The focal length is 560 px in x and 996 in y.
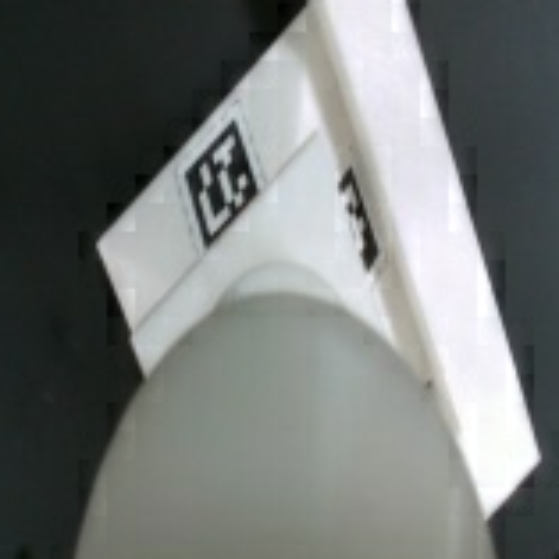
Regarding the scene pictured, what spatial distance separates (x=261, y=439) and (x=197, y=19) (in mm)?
136

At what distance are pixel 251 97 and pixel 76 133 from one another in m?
0.062

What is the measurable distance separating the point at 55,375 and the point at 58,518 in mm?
32

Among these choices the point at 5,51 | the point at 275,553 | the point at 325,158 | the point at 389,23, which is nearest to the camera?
the point at 275,553

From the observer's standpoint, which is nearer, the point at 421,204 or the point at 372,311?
the point at 372,311

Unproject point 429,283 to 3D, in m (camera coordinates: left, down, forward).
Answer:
(-0.047, 0.001, 0.181)

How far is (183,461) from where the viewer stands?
76mm

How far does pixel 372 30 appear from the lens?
16.9cm

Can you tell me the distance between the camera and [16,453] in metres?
0.205

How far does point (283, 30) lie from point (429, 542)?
0.140 metres

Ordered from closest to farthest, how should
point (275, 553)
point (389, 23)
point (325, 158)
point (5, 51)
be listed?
point (275, 553)
point (325, 158)
point (389, 23)
point (5, 51)

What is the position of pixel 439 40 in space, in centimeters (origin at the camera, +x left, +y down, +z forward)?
(-5.6, -4.7, 20.1)

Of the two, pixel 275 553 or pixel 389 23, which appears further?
pixel 389 23

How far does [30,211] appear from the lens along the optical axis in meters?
0.196

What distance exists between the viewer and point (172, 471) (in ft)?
0.248

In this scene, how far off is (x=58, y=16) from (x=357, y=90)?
102 millimetres

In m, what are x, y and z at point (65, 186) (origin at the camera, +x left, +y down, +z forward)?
(0.075, -0.018, 0.197)

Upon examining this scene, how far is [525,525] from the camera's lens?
223 millimetres

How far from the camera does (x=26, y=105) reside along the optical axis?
0.193m

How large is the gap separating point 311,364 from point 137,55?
13.7cm

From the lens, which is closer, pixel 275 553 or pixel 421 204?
pixel 275 553

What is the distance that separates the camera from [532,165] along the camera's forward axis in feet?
0.684

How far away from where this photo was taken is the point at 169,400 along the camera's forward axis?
7.6 cm
